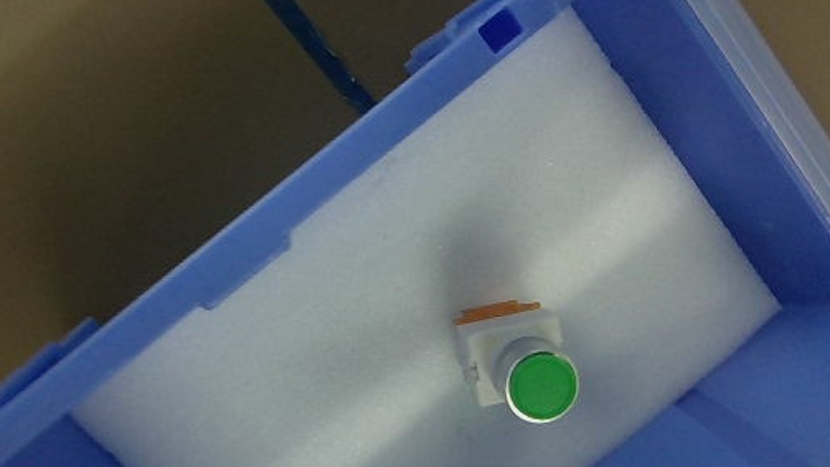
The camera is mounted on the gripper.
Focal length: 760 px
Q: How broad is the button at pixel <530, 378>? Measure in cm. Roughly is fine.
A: The button at pixel <530, 378>: about 3 centimeters.
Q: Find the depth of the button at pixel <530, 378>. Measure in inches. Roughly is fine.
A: Somewhere near 12 inches.
